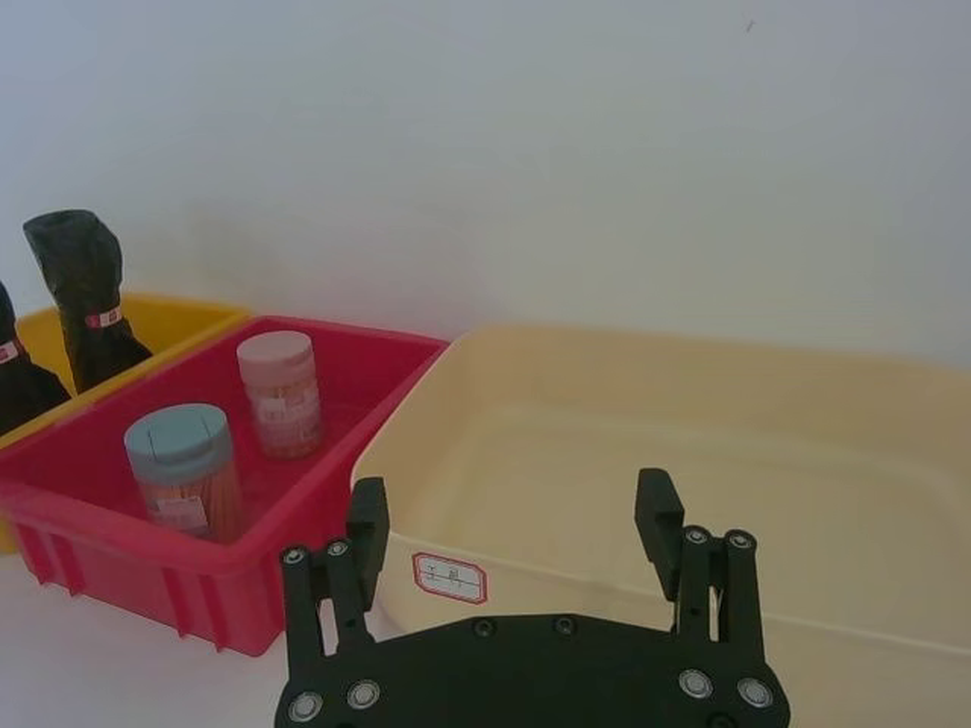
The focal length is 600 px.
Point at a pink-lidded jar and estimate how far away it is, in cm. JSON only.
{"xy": [278, 370], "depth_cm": 39.6}
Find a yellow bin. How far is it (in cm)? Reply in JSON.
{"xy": [170, 326], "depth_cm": 53.5}
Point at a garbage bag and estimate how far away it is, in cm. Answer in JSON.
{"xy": [76, 249], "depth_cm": 40.8}
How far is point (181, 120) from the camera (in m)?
0.478
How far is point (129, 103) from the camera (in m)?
0.484
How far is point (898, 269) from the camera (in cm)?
36.9
